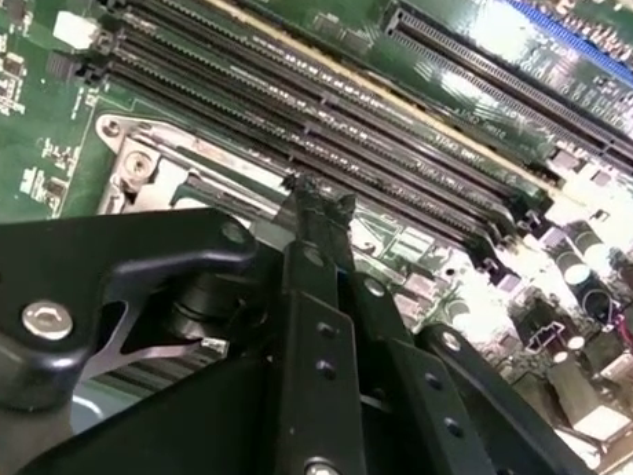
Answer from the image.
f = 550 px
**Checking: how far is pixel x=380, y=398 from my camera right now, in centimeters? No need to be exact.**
Around 9 centimeters.

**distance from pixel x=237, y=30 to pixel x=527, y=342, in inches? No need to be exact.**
About 6 inches.

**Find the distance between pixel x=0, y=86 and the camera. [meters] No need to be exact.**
About 0.16 meters.

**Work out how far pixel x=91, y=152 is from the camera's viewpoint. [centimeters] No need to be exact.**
The camera is 17 centimeters from pixel x=91, y=152.

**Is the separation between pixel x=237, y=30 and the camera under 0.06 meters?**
No.

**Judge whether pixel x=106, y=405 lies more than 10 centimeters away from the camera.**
Yes.

